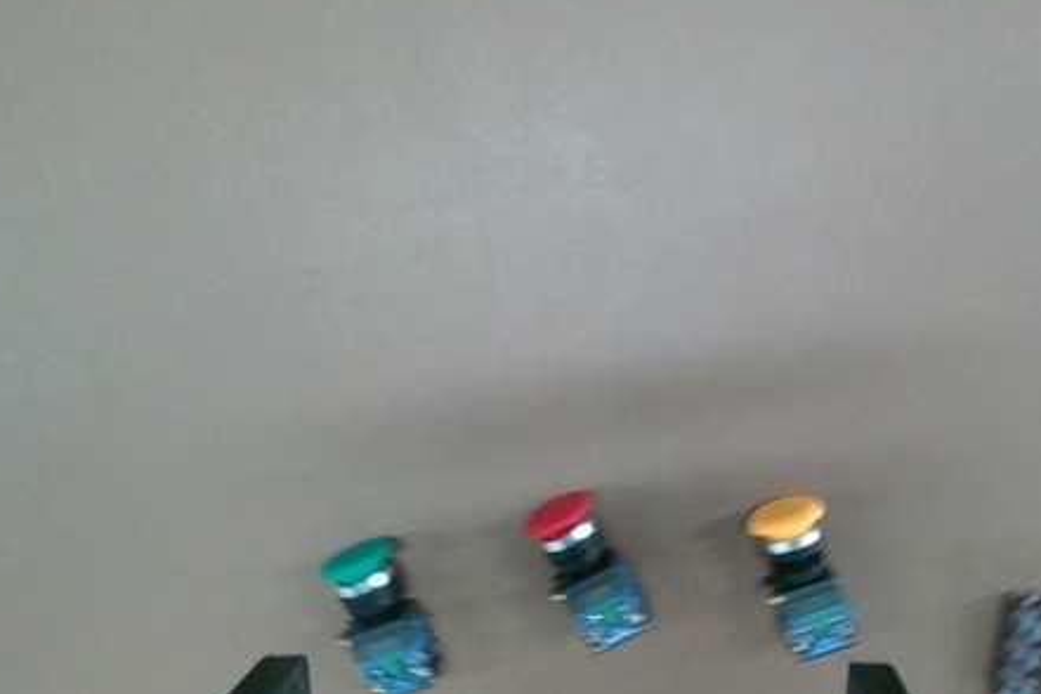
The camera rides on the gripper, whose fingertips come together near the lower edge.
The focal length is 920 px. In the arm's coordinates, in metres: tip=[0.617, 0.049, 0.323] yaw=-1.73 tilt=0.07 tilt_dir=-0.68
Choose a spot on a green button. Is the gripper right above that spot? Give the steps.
Green button: pixel (371, 610)
Where the gripper would land: (600, 432)
Offset right in the picture ≈ -0.119 m
Offset up in the picture ≈ -0.087 m
Picture right, in the arm's axes = (cos(yaw), sin(yaw)) = (cos(-1.73), sin(-1.73)) = (-0.159, -0.987)
Picture up, in the arm's axes = (-sin(yaw), cos(yaw)) = (0.987, -0.159)
Move = offset right × picture right + offset up × picture up = -0.119 × (-0.159, -0.987) + (-0.087) × (0.987, -0.159) = (-0.067, 0.131) m
Target = tip + move = (0.617, 0.049) + (-0.067, 0.131) = (0.550, 0.180) m
Distance to move = √((-0.067)² + 0.131²) = 0.147 m
Lined up (within 0.02 m)? 0.147 ≥ 0.02, so no
